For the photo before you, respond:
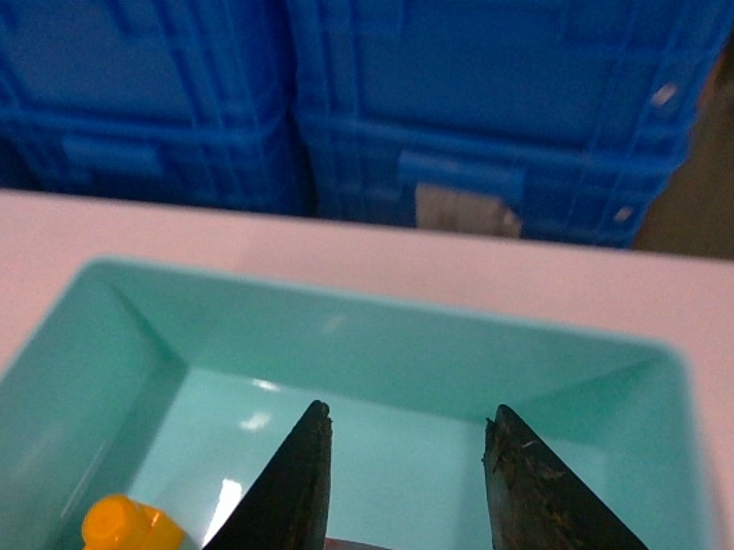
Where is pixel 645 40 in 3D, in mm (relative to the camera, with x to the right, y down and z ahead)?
(174, -146, 361)

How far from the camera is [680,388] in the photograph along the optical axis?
23.8 centimetres

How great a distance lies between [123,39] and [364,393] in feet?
1.080

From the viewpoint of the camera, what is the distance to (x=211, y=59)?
431 millimetres

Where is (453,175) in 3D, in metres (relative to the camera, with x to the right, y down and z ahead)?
(0.070, -0.081, 0.463)

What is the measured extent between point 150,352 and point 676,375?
0.296 m

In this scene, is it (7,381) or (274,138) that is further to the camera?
(274,138)

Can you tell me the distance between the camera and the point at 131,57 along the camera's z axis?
44.4cm

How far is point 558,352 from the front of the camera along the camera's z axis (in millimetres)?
268

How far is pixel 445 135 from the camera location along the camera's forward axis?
45.7 centimetres

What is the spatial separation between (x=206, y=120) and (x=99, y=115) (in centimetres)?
11.0

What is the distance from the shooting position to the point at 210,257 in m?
0.449

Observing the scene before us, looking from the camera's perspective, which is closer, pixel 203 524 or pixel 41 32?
pixel 203 524

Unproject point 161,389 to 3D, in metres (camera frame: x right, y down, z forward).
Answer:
(-0.134, 0.075, 0.358)

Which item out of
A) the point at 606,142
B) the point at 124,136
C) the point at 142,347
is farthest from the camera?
the point at 124,136

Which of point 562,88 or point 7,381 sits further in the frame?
point 562,88

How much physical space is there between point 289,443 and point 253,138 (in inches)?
16.58

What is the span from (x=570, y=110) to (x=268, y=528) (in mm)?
407

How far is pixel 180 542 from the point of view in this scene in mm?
290

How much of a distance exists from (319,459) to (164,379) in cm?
31.0

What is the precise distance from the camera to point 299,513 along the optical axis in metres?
0.070

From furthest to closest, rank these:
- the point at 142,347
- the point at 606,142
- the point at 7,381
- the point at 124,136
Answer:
1. the point at 124,136
2. the point at 606,142
3. the point at 142,347
4. the point at 7,381

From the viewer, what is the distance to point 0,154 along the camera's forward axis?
1.920 feet
